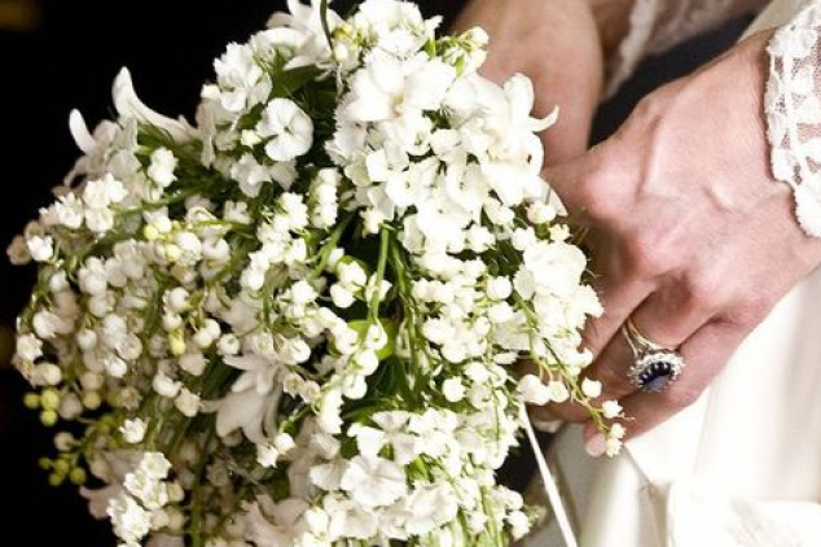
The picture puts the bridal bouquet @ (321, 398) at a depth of 63.3 centimetres.
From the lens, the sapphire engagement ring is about 72.4 centimetres away.
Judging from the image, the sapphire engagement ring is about 2.6 centimetres long.
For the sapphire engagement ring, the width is 1.7 centimetres.
